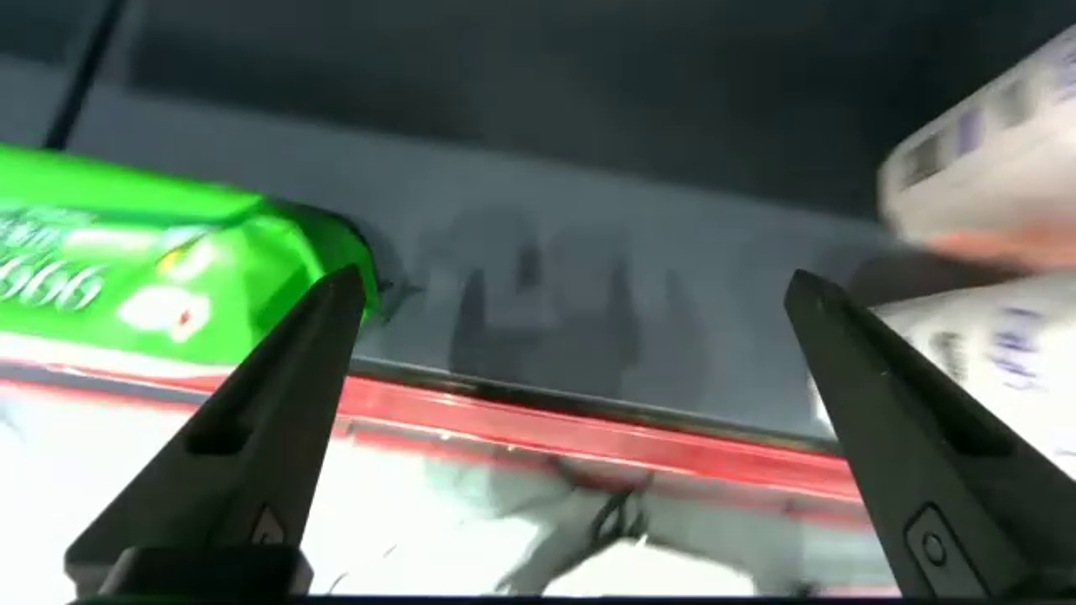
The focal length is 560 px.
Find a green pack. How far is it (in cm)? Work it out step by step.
Location: (137, 276)
Opposite edges: (167, 359), (197, 182)
Size in the image = √((197 - 167)² + (359 - 182)²) = 180 px
Real size ≈ 6.3 cm
Distance = focal length × real size / size in the image = 560 × 6.3 / 180 = 19.6 cm
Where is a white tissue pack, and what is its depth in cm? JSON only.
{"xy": [992, 336], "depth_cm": 19.5}
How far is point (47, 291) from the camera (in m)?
0.189
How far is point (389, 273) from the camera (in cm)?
29.7
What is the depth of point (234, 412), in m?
0.085
